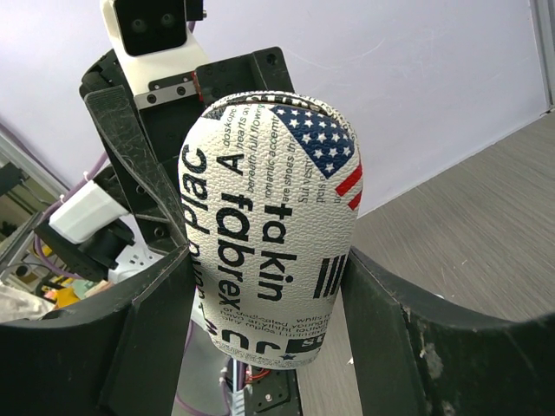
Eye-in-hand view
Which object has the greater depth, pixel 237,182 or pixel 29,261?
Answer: The farther one is pixel 29,261.
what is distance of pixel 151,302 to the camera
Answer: It's roughly 9 centimeters from the lens.
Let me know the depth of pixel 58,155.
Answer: About 70 centimeters.
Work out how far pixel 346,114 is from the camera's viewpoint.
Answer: Around 72 centimeters.
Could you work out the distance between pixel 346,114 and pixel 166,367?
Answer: It's about 69 centimeters.
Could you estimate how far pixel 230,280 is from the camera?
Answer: Its depth is about 13 centimeters.
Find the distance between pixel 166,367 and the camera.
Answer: Its depth is about 10 centimeters.
